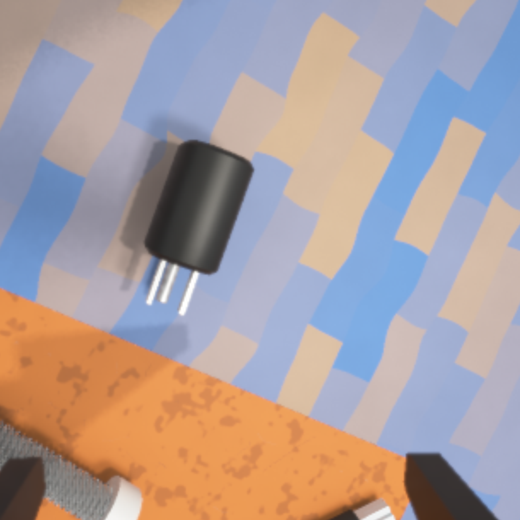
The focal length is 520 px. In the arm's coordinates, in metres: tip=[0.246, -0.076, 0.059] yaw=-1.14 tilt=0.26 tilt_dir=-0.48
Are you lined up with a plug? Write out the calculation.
Plug: pixel (195, 215)
Going straight down, the gripper lands at: (169, 335)
Error right in the image ≈ 0.006 m
Error up in the image ≈ 0.052 m
Image right, in the arm's axes = (cos(yaw), sin(yaw)) = (cos(-1.14), sin(-1.14)) = (0.418, -0.909)
Image up, in the arm's axes = (-sin(yaw), cos(yaw)) = (0.909, 0.418)
Move = error right × image right + error up × image up = 0.006 × (0.418, -0.909) + 0.052 × (0.909, 0.418) = (0.050, 0.016) m
New position = tip + move = (0.246, -0.076) + (0.050, 0.016) = (0.296, -0.060) m
Length of the move = √(0.050² + 0.016²) = 0.052 m
Lined up (within 0.02 m)? 0.052 ≥ 0.02, so no
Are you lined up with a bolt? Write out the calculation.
Bolt: pixel (63, 479)
Going straight down, the gripper lands at: (169, 335)
Error right in the image ≈ -0.044 m
Error up in the image ≈ -0.047 m
Image right, in the arm's axes = (cos(yaw), sin(yaw)) = (cos(-1.14), sin(-1.14)) = (0.418, -0.909)
Image up, in the arm's axes = (-sin(yaw), cos(yaw)) = (0.909, 0.418)
Move = error right × image right + error up × image up = -0.044 × (0.418, -0.909) + (-0.047) × (0.909, 0.418) = (-0.061, 0.020) m
New position = tip + move = (0.246, -0.076) + (-0.061, 0.020) = (0.185, -0.056) m
Length of the move = √((-0.061)² + 0.020²) = 0.064 m
Lined up (within 0.02 m)? 0.064 ≥ 0.02, so no
